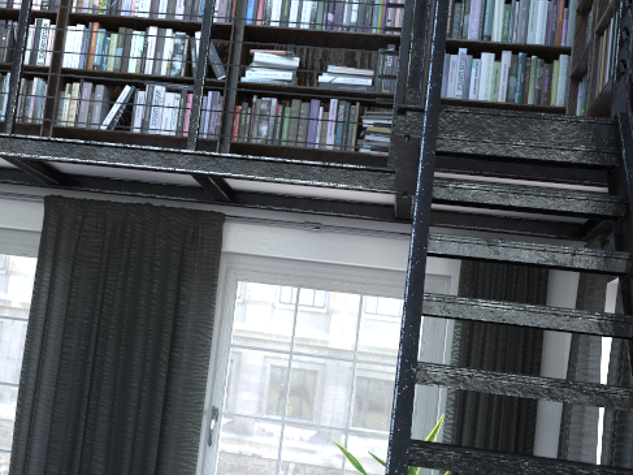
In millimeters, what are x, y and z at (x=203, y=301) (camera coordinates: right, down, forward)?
(-557, 314, 5648)

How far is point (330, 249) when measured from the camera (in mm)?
5741

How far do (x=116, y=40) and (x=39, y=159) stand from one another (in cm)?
99

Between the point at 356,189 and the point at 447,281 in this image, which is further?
the point at 447,281

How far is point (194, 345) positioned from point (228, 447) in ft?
1.90

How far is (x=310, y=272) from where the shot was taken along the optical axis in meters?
5.86

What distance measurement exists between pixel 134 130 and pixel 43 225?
706mm

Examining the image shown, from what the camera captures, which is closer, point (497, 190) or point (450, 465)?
point (450, 465)

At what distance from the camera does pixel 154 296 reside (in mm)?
5682

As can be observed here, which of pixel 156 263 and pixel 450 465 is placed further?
pixel 156 263

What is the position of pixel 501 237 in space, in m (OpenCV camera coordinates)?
(0.88, 0.00, 5.69)

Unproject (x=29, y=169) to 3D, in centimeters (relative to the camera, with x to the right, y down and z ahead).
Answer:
(-137, -32, 539)

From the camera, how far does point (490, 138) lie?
11.5 ft

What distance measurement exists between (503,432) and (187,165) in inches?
77.0

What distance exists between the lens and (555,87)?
550cm

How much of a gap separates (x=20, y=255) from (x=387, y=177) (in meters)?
2.21

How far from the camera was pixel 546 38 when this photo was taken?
553cm

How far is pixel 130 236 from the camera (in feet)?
18.7

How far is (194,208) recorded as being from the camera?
5817 mm

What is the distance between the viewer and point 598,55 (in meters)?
4.29

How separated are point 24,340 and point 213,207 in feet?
4.06

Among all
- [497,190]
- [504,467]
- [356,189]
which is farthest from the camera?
[356,189]

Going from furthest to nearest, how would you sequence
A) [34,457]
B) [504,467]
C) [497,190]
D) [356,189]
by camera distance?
[34,457] → [356,189] → [497,190] → [504,467]
